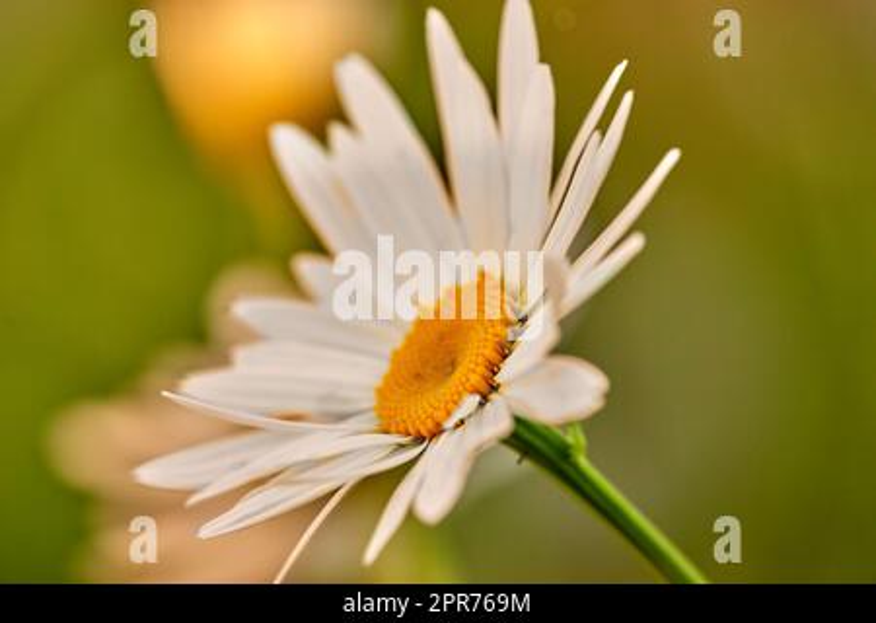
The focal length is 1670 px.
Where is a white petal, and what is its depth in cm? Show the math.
Position in the image: (468, 141)
Endpoints: (437, 10), (495, 250)
Size in pixels = √((495 − 437)² + (250 − 10)²) = 247 px
Real size ≈ 2.0 cm
Depth = focal length × real size / size in pixels = 1670 × 2.0 / 247 = 13.5 cm
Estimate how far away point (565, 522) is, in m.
0.162
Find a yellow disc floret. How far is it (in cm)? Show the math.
Position in the image: (444, 359)
Endpoints: (390, 431), (499, 287)
Size in pixels = √((499 − 390)² + (431 − 287)²) = 181 px
Real size ≈ 1.4 cm
Depth = focal length × real size / size in pixels = 1670 × 1.4 / 181 = 12.9 cm
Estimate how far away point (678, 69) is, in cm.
15.3
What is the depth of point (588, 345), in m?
0.158
